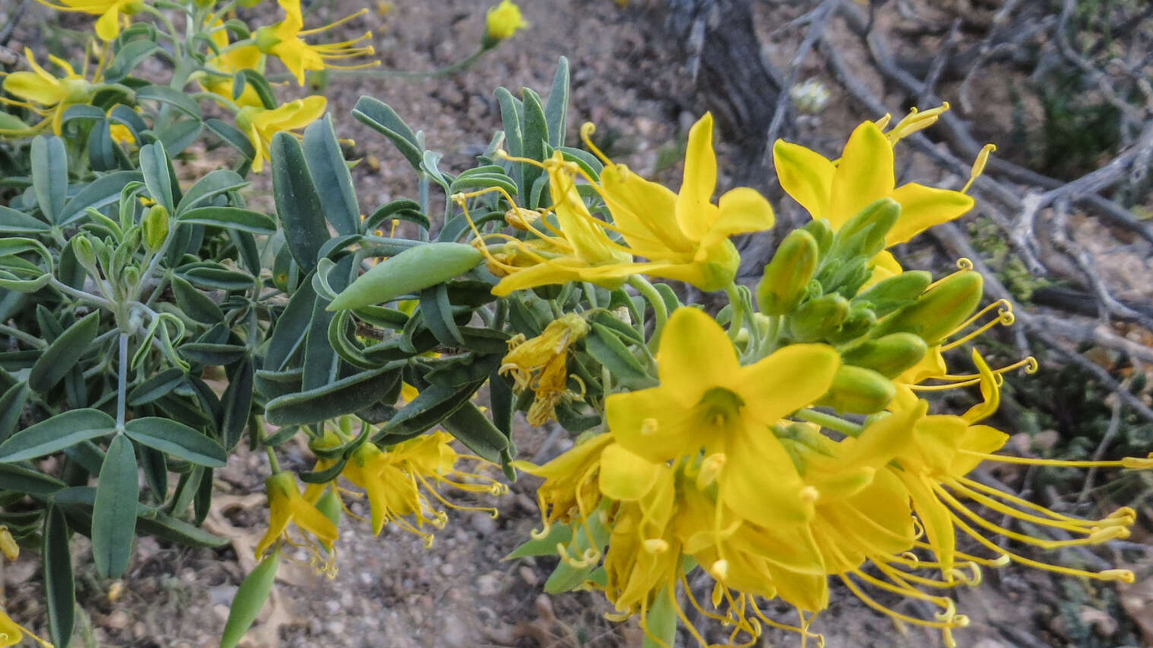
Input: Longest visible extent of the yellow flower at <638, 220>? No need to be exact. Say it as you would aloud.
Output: four centimetres
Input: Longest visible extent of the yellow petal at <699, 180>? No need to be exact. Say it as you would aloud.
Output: two centimetres
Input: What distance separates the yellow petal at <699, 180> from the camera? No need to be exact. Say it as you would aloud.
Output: eighteen centimetres
